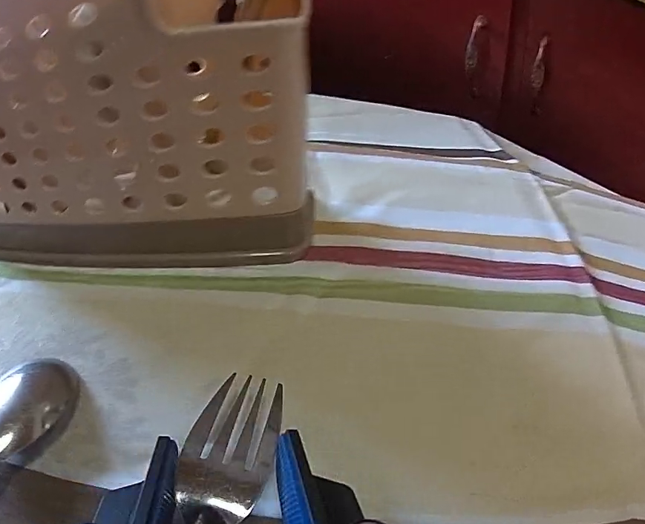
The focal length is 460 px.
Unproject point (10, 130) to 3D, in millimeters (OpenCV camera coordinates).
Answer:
(-128, -63, 156)

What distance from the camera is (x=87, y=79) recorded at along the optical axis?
0.144 metres

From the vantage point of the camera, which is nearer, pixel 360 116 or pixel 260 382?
pixel 260 382

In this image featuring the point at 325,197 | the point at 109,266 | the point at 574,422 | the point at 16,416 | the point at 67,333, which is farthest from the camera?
the point at 325,197

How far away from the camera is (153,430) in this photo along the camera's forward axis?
13.6cm

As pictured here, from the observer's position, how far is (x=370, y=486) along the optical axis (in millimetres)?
127

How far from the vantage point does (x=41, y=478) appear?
0.383ft

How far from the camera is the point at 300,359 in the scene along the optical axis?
16.4 centimetres

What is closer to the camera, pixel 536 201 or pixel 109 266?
pixel 109 266

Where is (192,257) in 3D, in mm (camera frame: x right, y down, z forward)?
(-58, -2, 199)

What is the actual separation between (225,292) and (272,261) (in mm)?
27

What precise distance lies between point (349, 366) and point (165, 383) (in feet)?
0.221

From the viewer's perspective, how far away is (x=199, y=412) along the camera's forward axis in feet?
0.472

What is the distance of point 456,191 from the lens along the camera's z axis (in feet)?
0.854

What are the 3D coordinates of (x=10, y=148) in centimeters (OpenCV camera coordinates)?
(-13.2, -5.7, 16.2)

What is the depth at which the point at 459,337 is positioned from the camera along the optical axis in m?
0.176

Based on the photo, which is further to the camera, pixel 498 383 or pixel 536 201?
pixel 536 201

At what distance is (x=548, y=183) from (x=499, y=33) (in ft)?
0.951

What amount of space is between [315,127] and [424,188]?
0.408 feet

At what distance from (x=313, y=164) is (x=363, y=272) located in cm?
10.1

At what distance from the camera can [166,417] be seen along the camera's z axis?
5.55 inches

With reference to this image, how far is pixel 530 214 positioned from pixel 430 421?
0.505 feet

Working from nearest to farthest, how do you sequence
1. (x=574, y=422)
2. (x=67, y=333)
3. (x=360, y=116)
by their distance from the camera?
(x=574, y=422) → (x=67, y=333) → (x=360, y=116)
